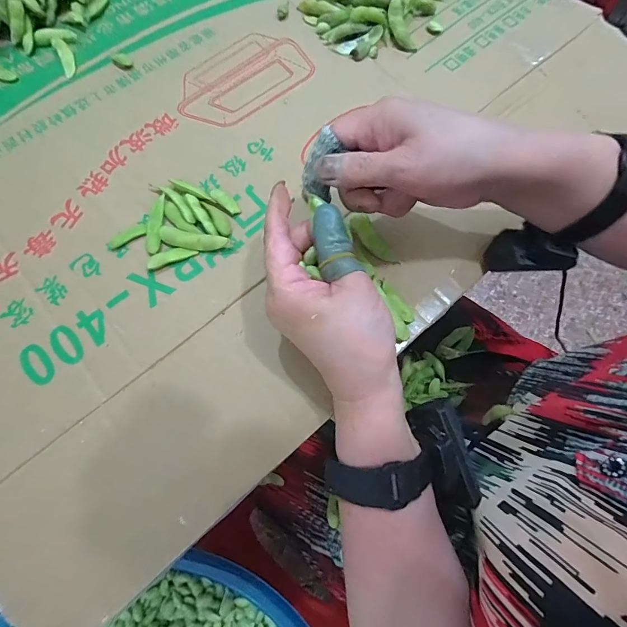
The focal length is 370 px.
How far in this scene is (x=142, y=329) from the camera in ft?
0.938

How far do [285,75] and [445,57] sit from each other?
161 mm

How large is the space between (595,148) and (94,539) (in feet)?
1.315

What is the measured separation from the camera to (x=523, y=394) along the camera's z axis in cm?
35.9

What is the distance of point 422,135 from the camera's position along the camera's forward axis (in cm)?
21.3

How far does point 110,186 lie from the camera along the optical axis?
0.327 metres

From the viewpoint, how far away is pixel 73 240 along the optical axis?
0.308 m

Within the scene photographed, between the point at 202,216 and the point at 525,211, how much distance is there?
9.72 inches

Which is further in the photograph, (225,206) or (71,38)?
(71,38)

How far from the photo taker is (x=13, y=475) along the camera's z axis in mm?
248

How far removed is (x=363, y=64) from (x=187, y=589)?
54.1 cm

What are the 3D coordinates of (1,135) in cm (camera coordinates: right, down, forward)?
(-28.4, -16.3, 33.5)

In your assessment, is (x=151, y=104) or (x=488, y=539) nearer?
(x=488, y=539)

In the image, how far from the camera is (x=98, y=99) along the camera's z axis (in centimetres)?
35.3

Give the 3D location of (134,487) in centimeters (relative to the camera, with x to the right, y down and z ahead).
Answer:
(-12.2, 11.8, 24.9)

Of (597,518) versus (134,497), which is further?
(134,497)

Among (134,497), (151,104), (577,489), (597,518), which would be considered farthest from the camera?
(151,104)

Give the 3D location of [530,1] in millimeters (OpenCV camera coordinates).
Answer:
(233, -335, 394)

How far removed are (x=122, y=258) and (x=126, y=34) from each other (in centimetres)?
25.7

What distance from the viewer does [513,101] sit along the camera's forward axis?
0.369 m

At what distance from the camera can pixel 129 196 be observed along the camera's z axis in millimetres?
326

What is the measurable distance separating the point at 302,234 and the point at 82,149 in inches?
9.44

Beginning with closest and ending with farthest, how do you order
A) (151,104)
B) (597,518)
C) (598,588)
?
(598,588) < (597,518) < (151,104)
